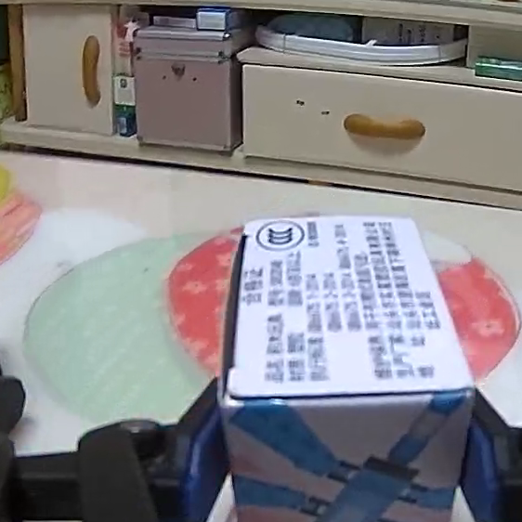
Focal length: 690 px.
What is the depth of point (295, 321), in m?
0.114
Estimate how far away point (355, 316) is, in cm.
11.4
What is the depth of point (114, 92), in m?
1.229
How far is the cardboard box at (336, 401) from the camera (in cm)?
10.2
